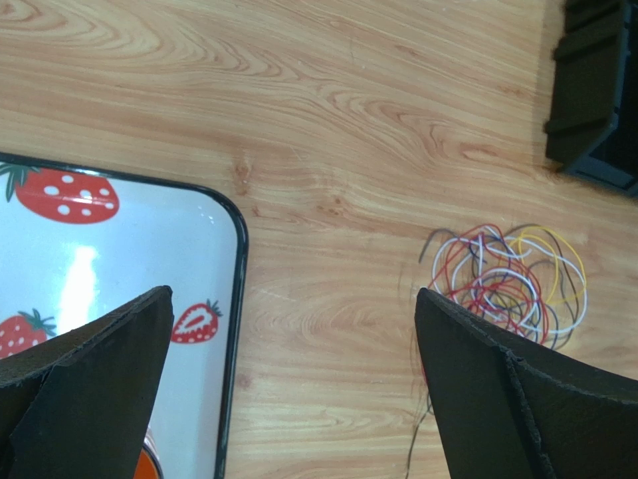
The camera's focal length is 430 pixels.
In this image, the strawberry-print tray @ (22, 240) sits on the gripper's left.
